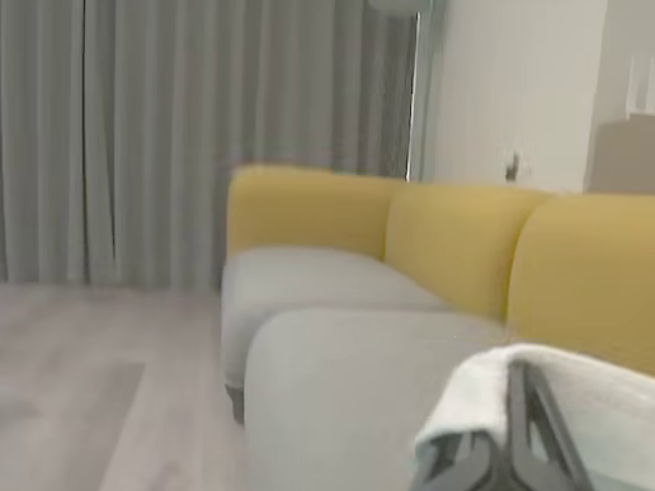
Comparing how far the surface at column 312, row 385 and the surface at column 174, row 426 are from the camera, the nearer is the surface at column 312, row 385.
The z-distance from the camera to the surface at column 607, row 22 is 1.7 metres.
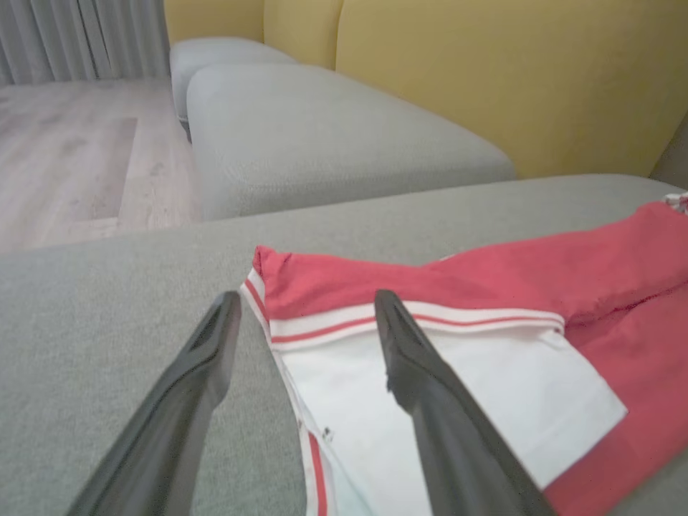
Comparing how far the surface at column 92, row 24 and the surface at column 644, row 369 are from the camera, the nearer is the surface at column 644, row 369.
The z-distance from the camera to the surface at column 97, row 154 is 1.4 metres.
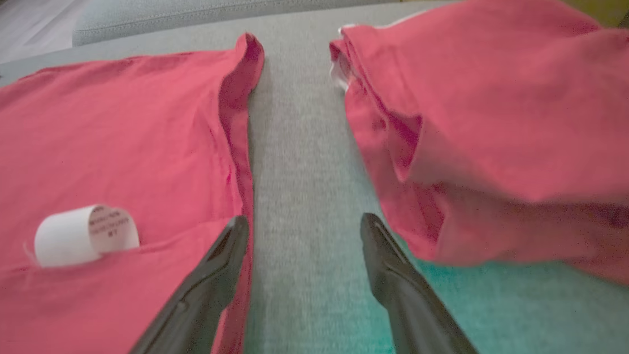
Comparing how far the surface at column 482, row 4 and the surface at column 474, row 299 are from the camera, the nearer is the surface at column 474, row 299.
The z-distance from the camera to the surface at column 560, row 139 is 0.1 metres.
